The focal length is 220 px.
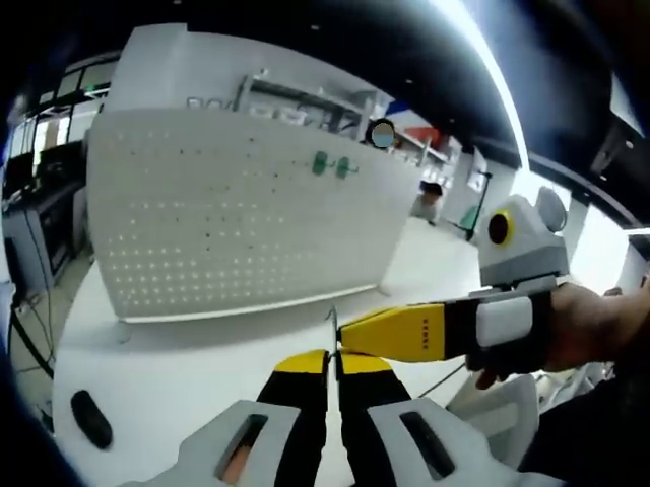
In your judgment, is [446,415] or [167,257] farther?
[167,257]

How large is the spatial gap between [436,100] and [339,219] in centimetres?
388.6

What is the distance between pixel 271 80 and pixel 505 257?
2406 mm

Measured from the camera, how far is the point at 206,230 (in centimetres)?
30.2

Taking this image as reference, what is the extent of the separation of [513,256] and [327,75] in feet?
11.004

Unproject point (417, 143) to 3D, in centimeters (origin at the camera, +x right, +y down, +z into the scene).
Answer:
(154.8, -180.4, 319.5)

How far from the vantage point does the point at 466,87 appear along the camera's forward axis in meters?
1.993

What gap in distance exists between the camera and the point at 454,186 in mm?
4430

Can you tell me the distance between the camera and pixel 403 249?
1.041m

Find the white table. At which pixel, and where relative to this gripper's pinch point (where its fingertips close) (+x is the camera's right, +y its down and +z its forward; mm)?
(193,355), offset (-226, 133, 156)

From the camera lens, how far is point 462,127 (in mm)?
3405

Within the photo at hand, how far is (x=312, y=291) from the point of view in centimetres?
50.1

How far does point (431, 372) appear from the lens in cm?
35.9

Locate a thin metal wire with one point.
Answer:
(334, 325)

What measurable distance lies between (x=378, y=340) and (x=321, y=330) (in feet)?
1.207

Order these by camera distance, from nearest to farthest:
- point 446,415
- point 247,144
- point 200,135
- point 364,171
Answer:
point 446,415 < point 200,135 < point 247,144 < point 364,171

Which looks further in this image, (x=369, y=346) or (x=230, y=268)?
(x=230, y=268)

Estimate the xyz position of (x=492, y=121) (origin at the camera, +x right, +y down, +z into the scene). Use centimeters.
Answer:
(298.6, -231.0, 255.9)

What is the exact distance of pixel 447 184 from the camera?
4.345 m
